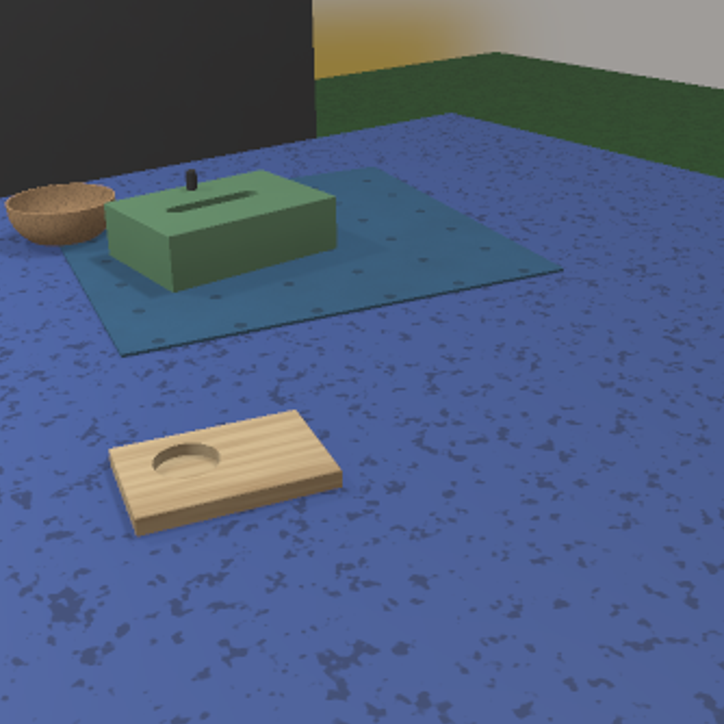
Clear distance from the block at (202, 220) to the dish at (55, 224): 2.4 cm
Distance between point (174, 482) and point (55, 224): 32.7 cm
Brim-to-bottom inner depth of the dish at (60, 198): 2.0 cm
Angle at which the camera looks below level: 26°
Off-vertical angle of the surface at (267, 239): 0°
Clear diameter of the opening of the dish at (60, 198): 7.2 cm
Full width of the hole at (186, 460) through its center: 2.9 cm
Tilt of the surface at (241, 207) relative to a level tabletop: 2°
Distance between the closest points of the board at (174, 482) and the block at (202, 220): 18.0 cm
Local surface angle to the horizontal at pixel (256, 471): 0°
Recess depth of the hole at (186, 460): 0.6 cm
